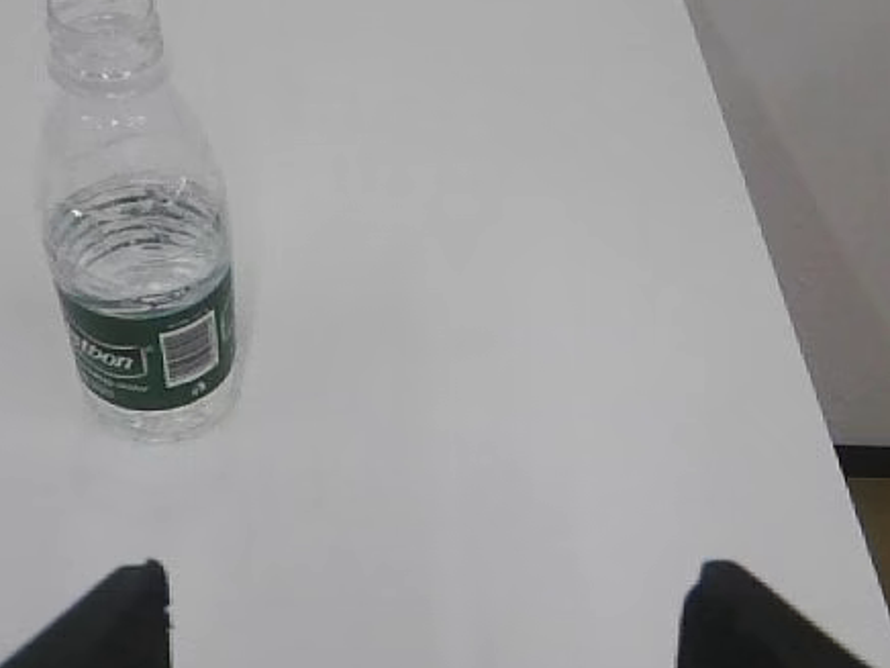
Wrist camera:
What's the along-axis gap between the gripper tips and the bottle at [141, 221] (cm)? 20.5 cm
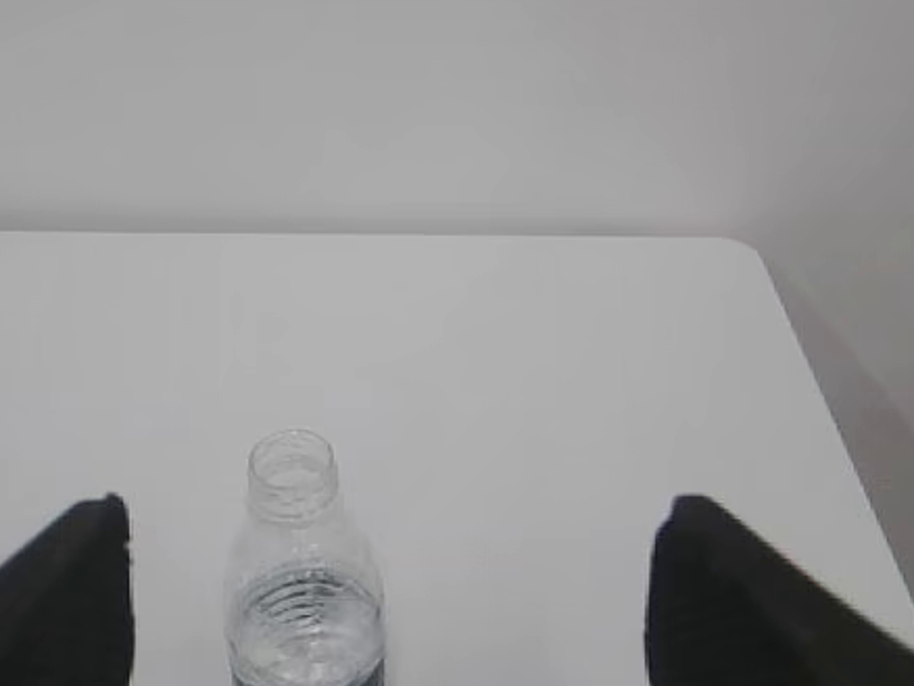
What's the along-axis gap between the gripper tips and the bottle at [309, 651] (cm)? 18.2 cm
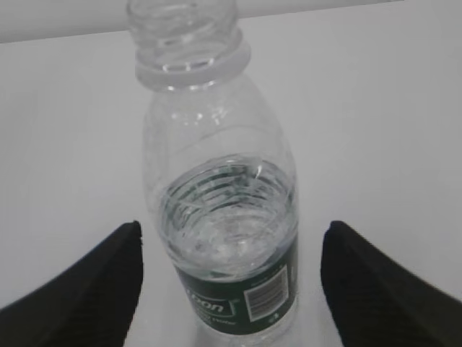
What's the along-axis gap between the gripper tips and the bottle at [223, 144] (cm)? 19.2 cm
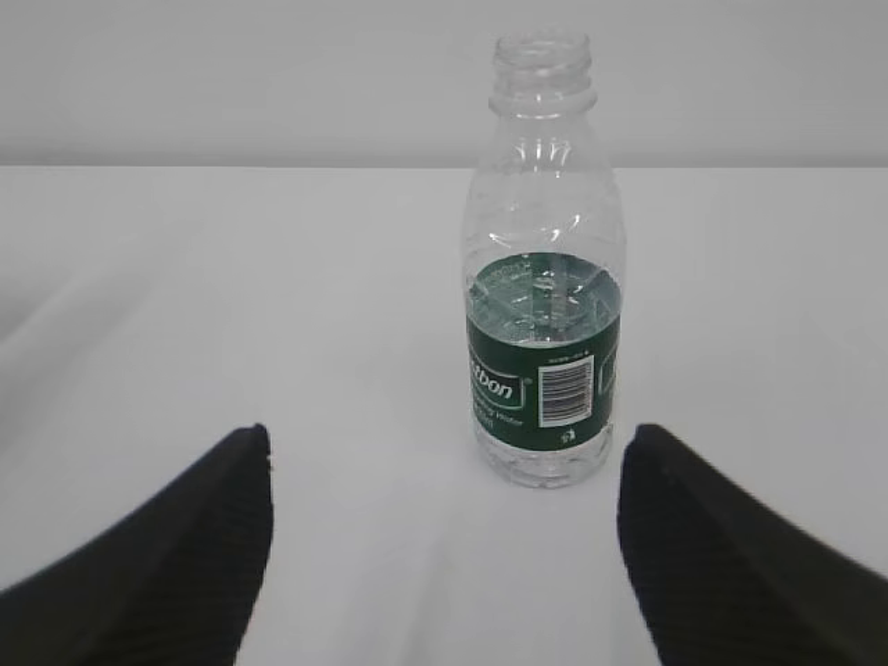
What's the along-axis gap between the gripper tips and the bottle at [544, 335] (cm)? 10.9 cm
